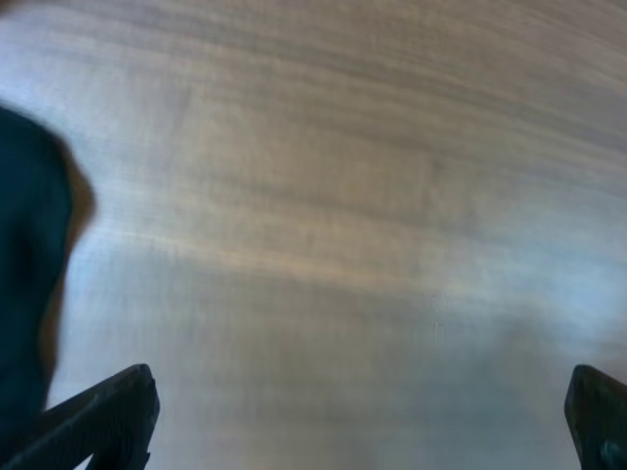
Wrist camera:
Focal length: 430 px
How far is the dark fabric at x=8, y=195 from my fingertips?
(A) 138mm (B) 199mm (C) 95mm (D) 288mm
B
